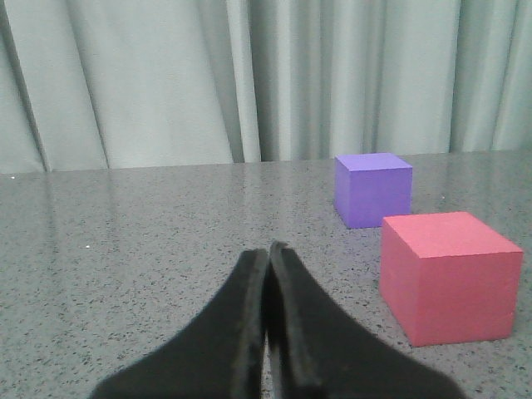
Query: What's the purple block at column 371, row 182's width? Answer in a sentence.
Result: The width of the purple block at column 371, row 182 is 78 millimeters.
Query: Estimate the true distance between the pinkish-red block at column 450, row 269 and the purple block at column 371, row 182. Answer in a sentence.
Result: From the pinkish-red block at column 450, row 269 to the purple block at column 371, row 182 it is 167 millimeters.
